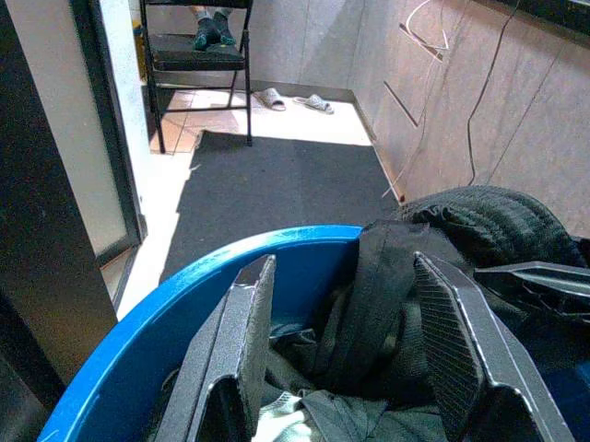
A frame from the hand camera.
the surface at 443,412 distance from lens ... 83 mm.
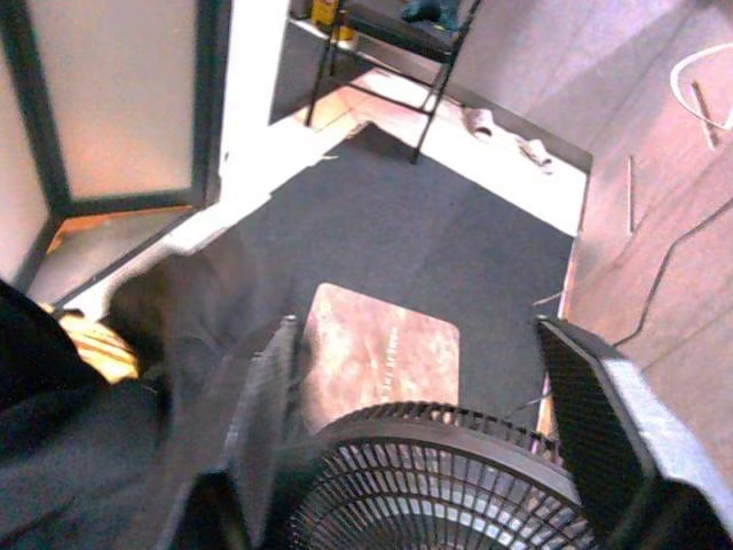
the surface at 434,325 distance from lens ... 1067 mm.
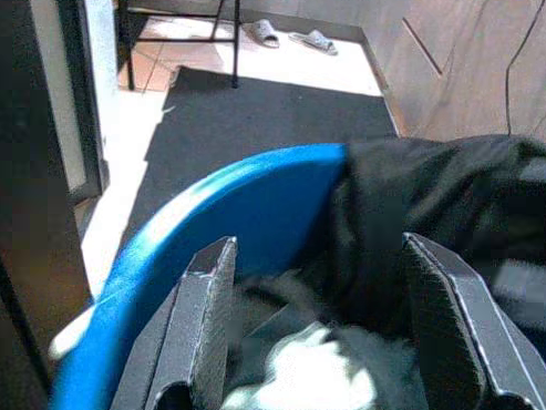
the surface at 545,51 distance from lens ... 930 mm.
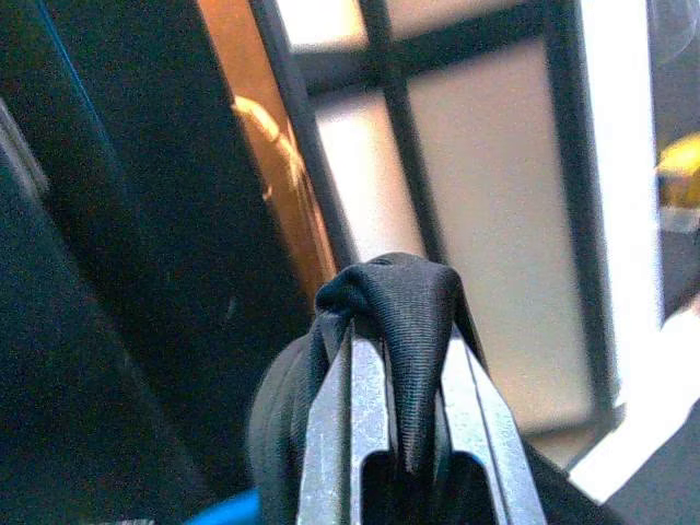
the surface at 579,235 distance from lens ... 881 mm.
